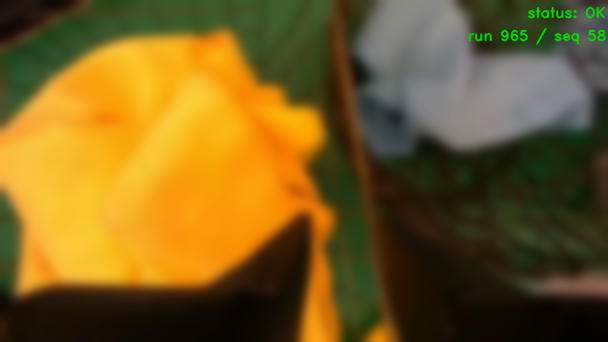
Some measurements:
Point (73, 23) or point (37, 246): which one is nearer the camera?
point (37, 246)
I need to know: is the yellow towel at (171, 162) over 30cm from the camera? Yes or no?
no
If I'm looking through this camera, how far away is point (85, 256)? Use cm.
15.7cm
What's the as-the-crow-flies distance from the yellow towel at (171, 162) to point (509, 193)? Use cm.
33.0cm
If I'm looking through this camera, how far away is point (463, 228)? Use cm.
29.6cm
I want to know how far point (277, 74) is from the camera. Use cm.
29.5cm
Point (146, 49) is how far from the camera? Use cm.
18.5cm
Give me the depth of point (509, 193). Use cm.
32.2cm
